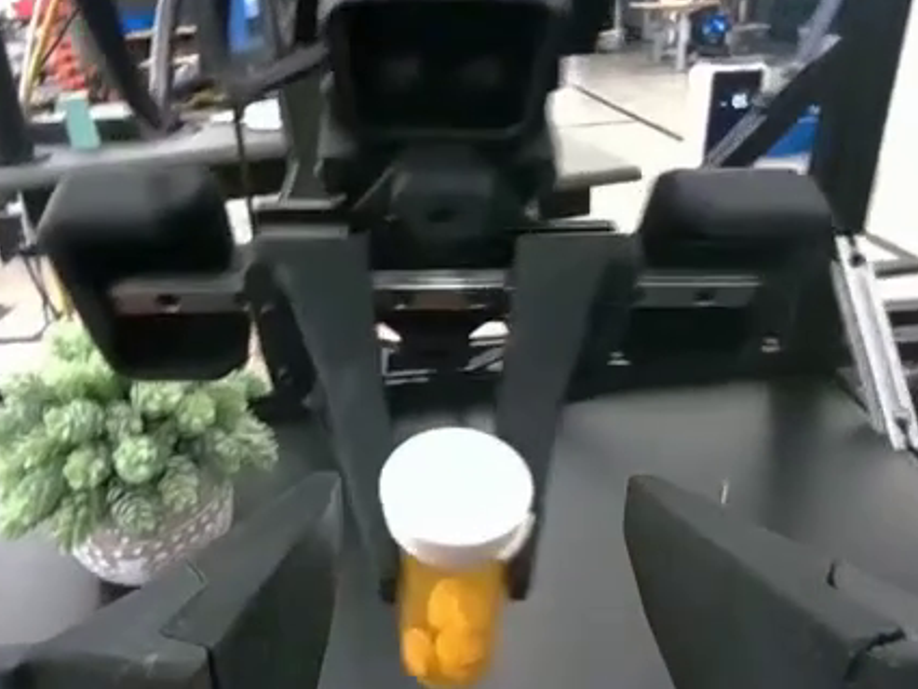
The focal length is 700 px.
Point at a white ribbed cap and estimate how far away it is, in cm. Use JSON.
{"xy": [456, 478], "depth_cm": 12.4}
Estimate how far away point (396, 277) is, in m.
0.179
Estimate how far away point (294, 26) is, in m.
0.230
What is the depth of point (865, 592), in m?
0.067
